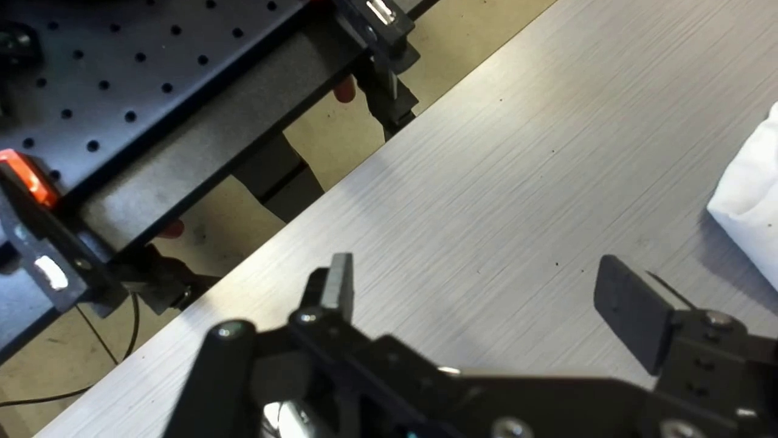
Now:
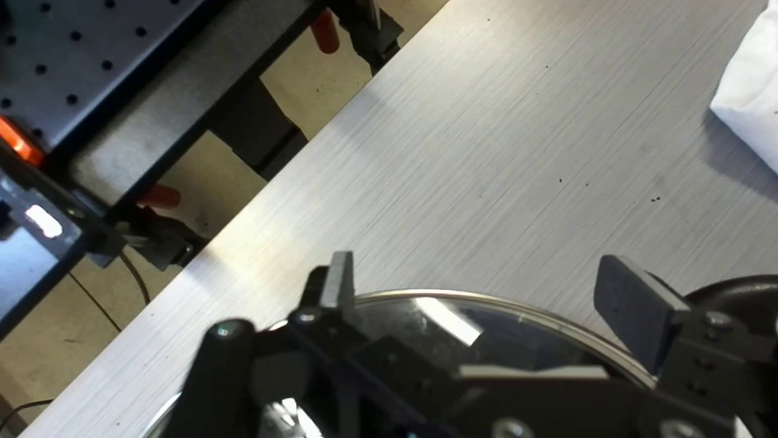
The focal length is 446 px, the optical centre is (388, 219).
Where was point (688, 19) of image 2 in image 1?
[692, 120]
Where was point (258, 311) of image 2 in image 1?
hidden
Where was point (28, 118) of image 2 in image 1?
[48, 160]
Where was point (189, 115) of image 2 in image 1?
[203, 171]
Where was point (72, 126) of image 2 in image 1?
[89, 172]
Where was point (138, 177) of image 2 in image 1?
[146, 226]
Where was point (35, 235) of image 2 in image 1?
[41, 283]
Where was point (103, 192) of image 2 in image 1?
[111, 237]
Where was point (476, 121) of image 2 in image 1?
[480, 197]
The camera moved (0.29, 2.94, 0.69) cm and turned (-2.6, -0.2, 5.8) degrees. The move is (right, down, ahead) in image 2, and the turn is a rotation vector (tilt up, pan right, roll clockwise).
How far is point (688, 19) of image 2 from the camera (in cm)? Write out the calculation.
In image 1: (692, 120)
Lens distortion: small
Corrected for the turn = (692, 120) rotated by (2.6, 0.2, -5.8) degrees = (685, 67)
Shift in y = 67 - 19 = 48 px
Pixels from centre = 67 - 219 = -152 px
Depth = (focal length * move down - pixels from centre * move ahead) / shift = (446 * 2.94 - (-152) * 0.69) / 48 = (1311.24 - (-104.88)) / 48 = 1416.12 / 48 = 29.5 cm
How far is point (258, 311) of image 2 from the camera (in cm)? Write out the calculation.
In image 1: hidden, so can't triangulate
Depth by eye ≈ 27.7 cm
